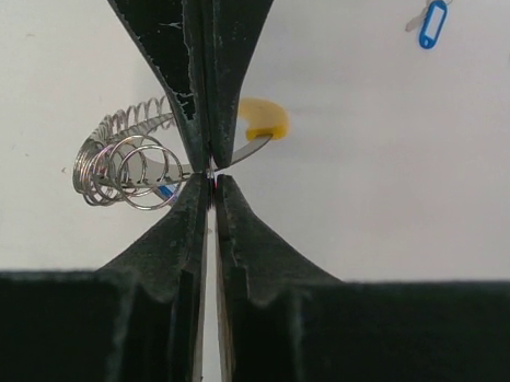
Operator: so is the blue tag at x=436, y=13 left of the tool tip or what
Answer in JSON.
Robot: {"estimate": false}
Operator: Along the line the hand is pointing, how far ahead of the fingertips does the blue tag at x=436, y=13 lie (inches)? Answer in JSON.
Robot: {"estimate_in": 11.3}
